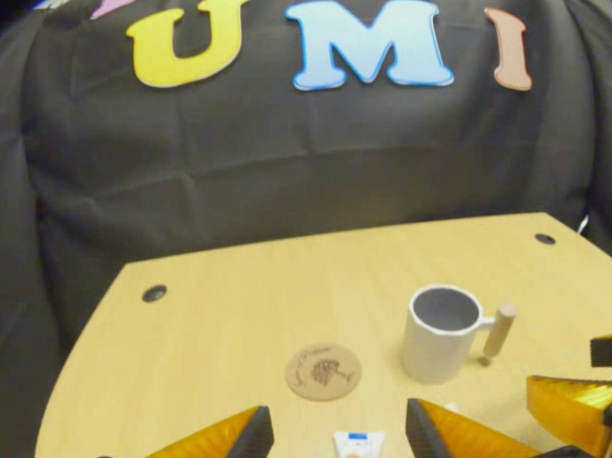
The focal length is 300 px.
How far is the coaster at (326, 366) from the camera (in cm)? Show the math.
Actual size: about 10.4 cm
Edge pixels: (286, 372), (361, 372)
Size in pixels = 361 - 286 = 75 px
Depth = focal length * actual size / size in pixels = 300 * 10.4 / 75 = 41.6 cm
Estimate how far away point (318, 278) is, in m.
0.599
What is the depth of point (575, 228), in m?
0.902
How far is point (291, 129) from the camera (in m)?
0.705
